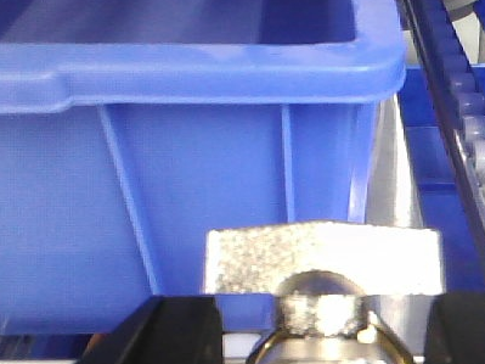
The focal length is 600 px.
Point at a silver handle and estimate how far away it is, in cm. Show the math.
Position in the image: (322, 257)
Endpoints: (205, 260), (441, 257)
Apparent size = sqrt((441 - 205)^2 + (260 - 257)^2) = 236 px
Actual size: about 4.6 cm
Distance from the camera = focal length * actual size / apparent size = 600 * 4.6 / 236 = 11.7 cm
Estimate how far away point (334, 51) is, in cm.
21.5
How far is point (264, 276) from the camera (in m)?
0.110
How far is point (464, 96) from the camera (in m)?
0.512
